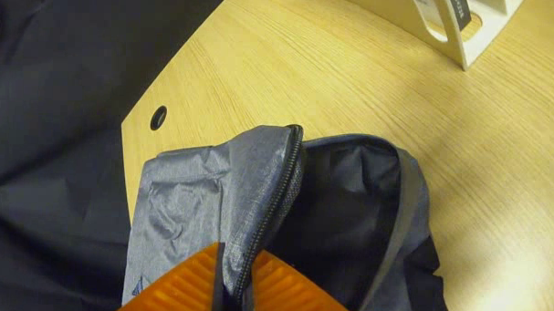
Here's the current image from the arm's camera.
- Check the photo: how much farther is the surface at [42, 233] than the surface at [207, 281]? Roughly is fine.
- 22 in
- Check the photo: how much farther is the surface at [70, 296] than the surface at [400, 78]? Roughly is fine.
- 10 in
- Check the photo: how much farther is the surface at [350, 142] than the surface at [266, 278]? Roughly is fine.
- 5 in
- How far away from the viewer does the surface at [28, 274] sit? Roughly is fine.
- 20 in
